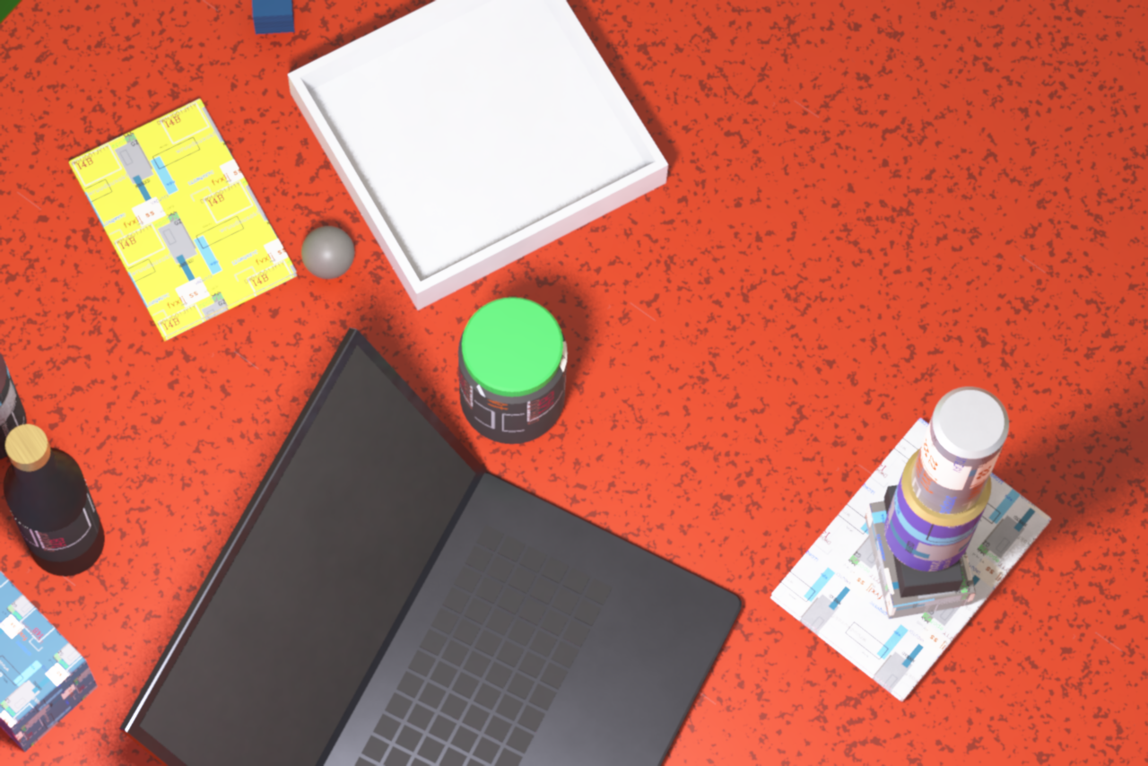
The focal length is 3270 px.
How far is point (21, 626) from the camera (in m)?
2.46
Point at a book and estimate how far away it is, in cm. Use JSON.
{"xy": [182, 219], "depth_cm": 265.1}
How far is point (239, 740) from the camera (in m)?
2.41
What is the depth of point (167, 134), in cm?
267.7
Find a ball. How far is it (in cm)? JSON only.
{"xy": [327, 252], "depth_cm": 260.9}
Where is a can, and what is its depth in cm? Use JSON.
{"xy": [960, 449], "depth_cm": 225.4}
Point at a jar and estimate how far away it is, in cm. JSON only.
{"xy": [512, 370], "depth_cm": 249.3}
